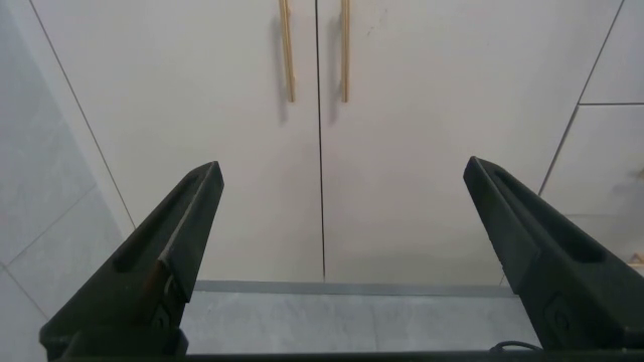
Prompt: Work out which of the spot at pixel column 361, row 280 and the spot at pixel column 224, row 41 is closer to the camera.
Response: the spot at pixel column 224, row 41

Prompt: Between the cabinet doors near column 423, row 131 and the spot at pixel column 422, row 206, which is nearer the lens?
Response: the cabinet doors near column 423, row 131

Prompt: Which is at less depth: the spot at pixel column 446, row 203 or the spot at pixel column 453, row 115?
Response: the spot at pixel column 453, row 115

